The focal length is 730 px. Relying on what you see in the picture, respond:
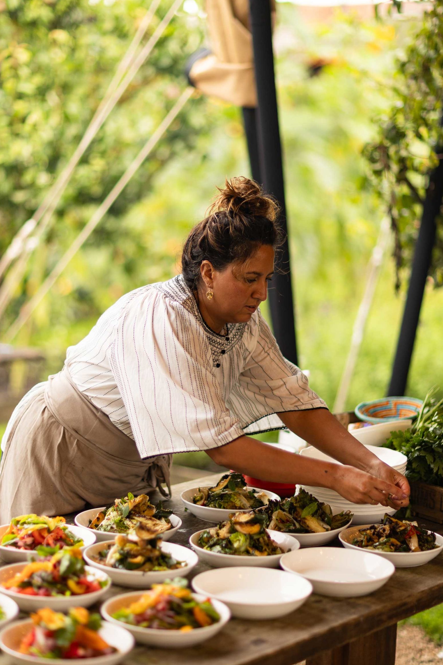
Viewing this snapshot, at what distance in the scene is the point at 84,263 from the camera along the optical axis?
280 inches

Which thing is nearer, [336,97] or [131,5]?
[131,5]

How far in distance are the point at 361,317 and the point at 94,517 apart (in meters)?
3.06

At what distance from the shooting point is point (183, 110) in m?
6.30

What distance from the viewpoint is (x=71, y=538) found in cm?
162

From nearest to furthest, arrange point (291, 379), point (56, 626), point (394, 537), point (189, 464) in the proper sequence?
point (56, 626) < point (394, 537) < point (291, 379) < point (189, 464)

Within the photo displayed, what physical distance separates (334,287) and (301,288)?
36cm

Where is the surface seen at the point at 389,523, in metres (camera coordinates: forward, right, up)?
(1.77, 0.40, -0.46)

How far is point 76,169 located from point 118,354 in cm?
426

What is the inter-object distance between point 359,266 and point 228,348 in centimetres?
629

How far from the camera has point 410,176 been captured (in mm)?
6344

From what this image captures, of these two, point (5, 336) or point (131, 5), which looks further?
point (5, 336)

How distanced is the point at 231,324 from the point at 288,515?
1.81 ft

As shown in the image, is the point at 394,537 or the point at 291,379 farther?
the point at 291,379

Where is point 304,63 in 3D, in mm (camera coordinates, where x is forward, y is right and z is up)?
(7378, 847, 2731)

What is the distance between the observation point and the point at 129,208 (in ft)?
22.5

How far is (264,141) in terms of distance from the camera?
109 inches

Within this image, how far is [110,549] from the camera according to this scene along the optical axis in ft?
5.07

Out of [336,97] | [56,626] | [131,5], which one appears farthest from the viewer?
[336,97]

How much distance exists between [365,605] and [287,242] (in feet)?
5.00

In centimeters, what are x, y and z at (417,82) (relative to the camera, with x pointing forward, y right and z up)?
(348, 93, 119)

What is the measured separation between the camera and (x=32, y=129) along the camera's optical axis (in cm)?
542

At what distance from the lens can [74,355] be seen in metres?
2.06
